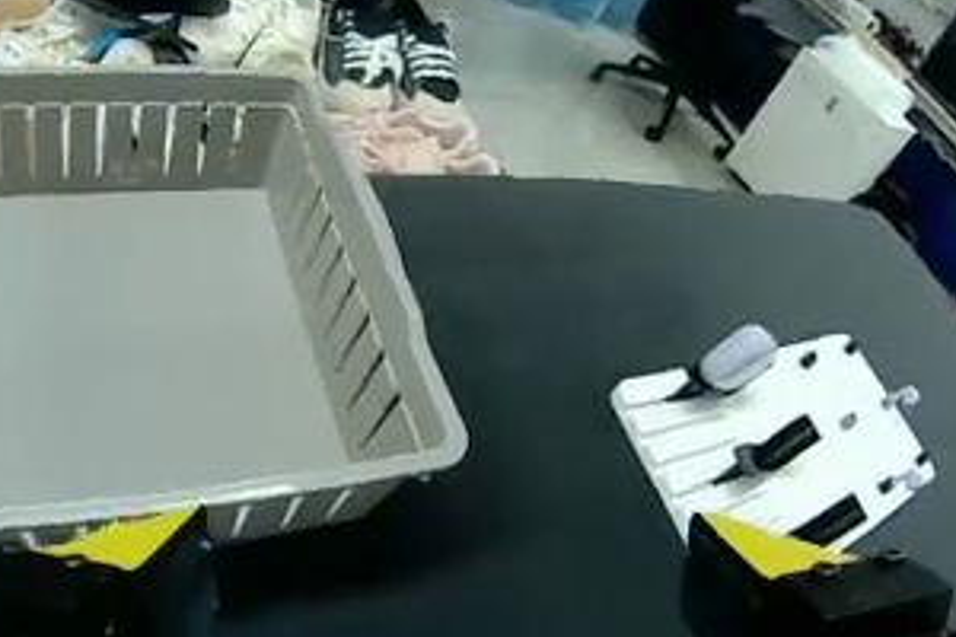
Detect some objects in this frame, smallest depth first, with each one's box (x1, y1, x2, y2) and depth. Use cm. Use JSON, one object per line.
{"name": "white plastic board", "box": [612, 334, 934, 548], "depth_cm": 43.4}
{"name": "black and white sneaker", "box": [322, 0, 405, 89], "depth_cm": 93.5}

